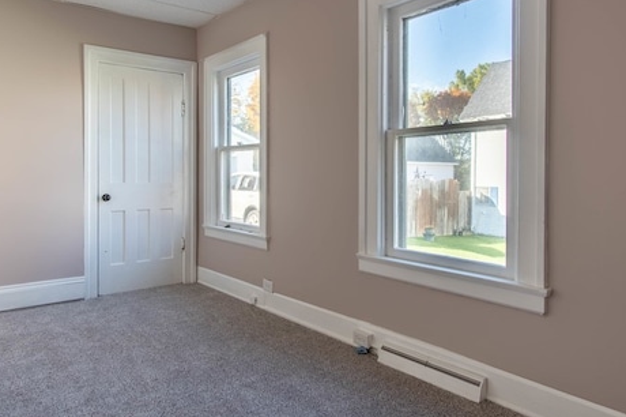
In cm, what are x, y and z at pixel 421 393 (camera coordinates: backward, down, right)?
(-232, 91, 53)

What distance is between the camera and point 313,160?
10.3 ft

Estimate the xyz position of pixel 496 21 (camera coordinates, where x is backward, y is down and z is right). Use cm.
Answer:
(-220, -93, 90)

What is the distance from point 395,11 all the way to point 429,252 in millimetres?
1426

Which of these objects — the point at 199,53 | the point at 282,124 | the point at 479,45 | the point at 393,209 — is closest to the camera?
the point at 479,45

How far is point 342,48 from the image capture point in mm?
2865

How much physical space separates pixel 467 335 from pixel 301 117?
5.86ft

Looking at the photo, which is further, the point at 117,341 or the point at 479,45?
the point at 117,341

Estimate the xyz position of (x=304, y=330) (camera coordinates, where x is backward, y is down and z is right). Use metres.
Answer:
(-3.16, 0.84, -0.07)

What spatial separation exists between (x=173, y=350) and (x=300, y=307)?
94 centimetres

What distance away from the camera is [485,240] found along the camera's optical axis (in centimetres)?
231

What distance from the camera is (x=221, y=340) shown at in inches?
117

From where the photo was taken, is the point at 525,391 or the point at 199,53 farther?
the point at 199,53

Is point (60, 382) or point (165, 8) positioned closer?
point (60, 382)

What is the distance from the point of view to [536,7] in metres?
1.96

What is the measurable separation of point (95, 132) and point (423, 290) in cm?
309

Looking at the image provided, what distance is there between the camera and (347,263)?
2.95m

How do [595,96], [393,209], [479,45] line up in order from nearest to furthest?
[595,96] → [479,45] → [393,209]

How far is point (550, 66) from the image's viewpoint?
76.8 inches

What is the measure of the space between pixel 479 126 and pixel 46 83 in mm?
3424

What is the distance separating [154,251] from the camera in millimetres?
4282

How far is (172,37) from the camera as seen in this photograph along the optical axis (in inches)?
167

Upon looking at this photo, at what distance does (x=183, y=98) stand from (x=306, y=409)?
128 inches
